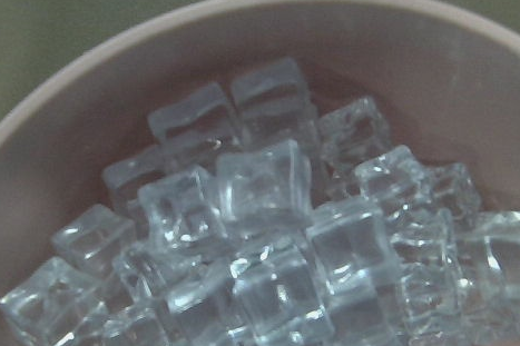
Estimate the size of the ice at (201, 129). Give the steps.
Real size ≈ 2.4 cm
Edges: (162, 149), (235, 113)
Size in pixels = √((235 - 162)² + (149 - 113)²) = 81 px
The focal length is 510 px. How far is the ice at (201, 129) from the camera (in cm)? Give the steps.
Depth = focal length · real size / size in pixels = 510 · 2.4 / 81 = 15.1 cm
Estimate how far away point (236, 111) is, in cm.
15.2
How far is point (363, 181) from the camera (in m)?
0.159
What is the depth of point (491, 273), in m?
0.161
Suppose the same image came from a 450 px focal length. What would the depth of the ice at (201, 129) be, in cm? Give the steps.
Depth = focal length · real size / size in pixels = 450 · 2.4 / 81 = 13.3 cm
